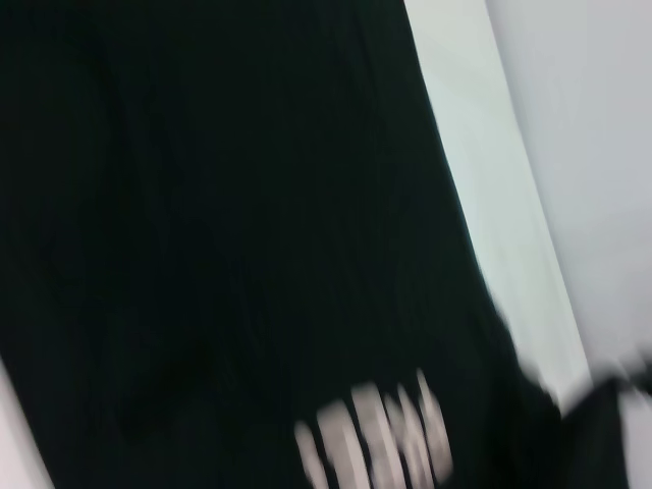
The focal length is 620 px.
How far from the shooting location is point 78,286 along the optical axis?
24.0 cm

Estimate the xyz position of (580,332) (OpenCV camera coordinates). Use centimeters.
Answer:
(36.8, 11.9, 88.2)

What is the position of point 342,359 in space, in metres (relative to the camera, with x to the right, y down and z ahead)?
(0.014, 0.067, 0.374)

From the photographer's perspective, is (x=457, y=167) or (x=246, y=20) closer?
(x=246, y=20)

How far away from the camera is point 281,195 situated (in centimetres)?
36.6

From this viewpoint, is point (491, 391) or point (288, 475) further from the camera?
point (491, 391)

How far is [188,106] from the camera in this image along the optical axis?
320 millimetres

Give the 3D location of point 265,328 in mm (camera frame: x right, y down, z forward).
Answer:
(-28, 42, 322)

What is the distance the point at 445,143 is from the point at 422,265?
184mm

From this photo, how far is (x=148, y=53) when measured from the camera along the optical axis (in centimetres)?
30.6

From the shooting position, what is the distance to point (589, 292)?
0.87 metres

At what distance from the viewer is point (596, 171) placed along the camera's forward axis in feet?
2.82

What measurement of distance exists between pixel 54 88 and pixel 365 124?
27.2 centimetres

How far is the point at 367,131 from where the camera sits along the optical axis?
485 millimetres

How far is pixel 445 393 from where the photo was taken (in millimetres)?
476

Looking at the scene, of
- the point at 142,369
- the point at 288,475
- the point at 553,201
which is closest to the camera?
the point at 142,369

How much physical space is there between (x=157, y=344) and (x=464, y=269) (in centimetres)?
37.4

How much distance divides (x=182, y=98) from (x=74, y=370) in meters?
0.15

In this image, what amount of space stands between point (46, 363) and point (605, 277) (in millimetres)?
804

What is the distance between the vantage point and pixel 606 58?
84.6cm

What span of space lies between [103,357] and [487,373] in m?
0.40

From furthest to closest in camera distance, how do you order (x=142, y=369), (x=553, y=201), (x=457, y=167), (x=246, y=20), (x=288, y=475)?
(x=553, y=201), (x=457, y=167), (x=246, y=20), (x=288, y=475), (x=142, y=369)

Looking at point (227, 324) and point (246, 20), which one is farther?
point (246, 20)
